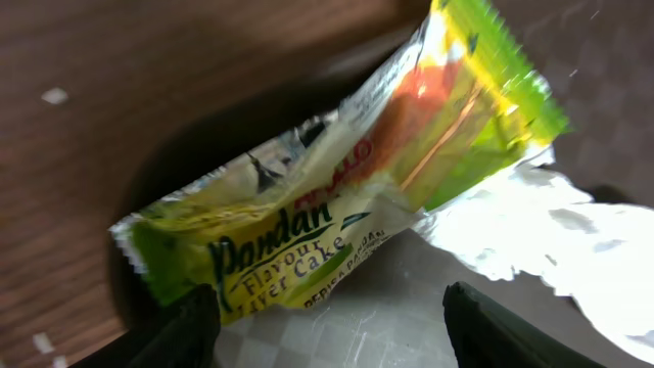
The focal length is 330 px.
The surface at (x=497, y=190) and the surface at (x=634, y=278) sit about 7.2 centimetres from each other.
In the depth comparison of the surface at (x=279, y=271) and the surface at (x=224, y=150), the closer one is the surface at (x=279, y=271).
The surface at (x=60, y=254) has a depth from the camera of 11.1 centimetres.
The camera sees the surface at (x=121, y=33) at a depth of 11.4 centimetres.
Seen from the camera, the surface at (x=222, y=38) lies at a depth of 11.8 centimetres.
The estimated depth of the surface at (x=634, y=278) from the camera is 12.9 centimetres.
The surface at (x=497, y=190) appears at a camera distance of 11.5 centimetres.
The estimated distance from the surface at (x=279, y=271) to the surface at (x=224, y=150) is 4.8 centimetres.
